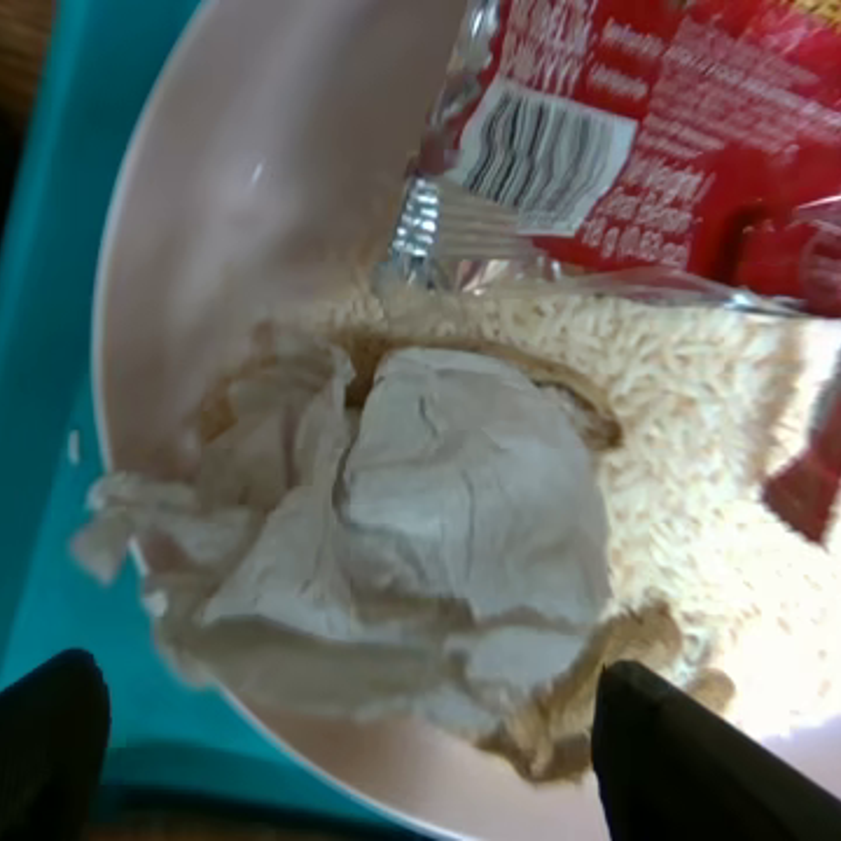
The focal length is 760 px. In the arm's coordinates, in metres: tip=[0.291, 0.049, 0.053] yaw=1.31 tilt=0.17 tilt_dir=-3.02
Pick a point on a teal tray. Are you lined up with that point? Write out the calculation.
Teal tray: pixel (15, 606)
Going straight down, the gripper lands at: (350, 642)
Gap right in the image ≈ -0.073 m
Gap up in the image ≈ -0.025 m (as if seen from straight overhead; perspective puts the point's pixel above the landing spot)
Image right, in the arm's axes = (cos(yaw), sin(yaw)) = (cos(1.31), sin(1.31)) = (0.258, 0.966)
Image up, in the arm's axes = (-sin(yaw), cos(yaw)) = (-0.966, 0.258)
Move = gap right · image right + gap up · image up = -0.073 · (0.258, 0.966) + (-0.025) · (-0.966, 0.258) = (0.005, -0.077) m
Target = tip + move = (0.291, 0.049) + (0.005, -0.077) = (0.296, -0.028) m
Distance to move = √(0.005² + (-0.077)²) = 0.077 m
Lined up (within 0.02 m)? 0.077 ≥ 0.02, so no
